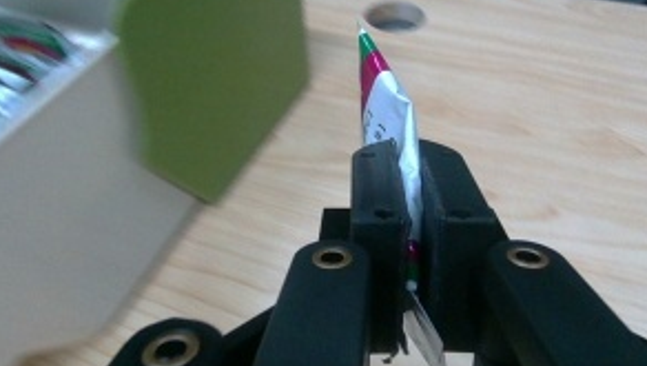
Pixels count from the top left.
<question>closest to cam between pixel (169,69) and pixel (555,58)?
A: pixel (169,69)
B: pixel (555,58)</question>
<answer>A</answer>
<question>At what distance from the camera does pixel (344,143) appear?
A: 62.7 centimeters
B: 29.7 centimeters</question>
<answer>B</answer>
<question>How far away from the viewer does pixel (302,143) sit?
A: 55.0 centimeters
B: 30.0 centimeters</question>
<answer>B</answer>
<question>Pick the farther one: pixel (304,45) or pixel (337,38).
A: pixel (337,38)
B: pixel (304,45)</question>
<answer>A</answer>
<question>How far away from the viewer does pixel (430,74) sit?
A: 65.6 centimeters
B: 127.4 centimeters
C: 247.3 centimeters
D: 33.8 centimeters</question>
<answer>D</answer>
<question>Judging from the image, how far is pixel (304,45) from pixel (430,74)?
A: 32.6 centimeters
B: 9.4 centimeters
C: 17.5 centimeters
D: 60.6 centimeters</question>
<answer>B</answer>
<question>Now find how far pixel (344,143) is from pixel (302,143).
A: 4.8 centimeters
B: 2.6 centimeters</question>
<answer>B</answer>
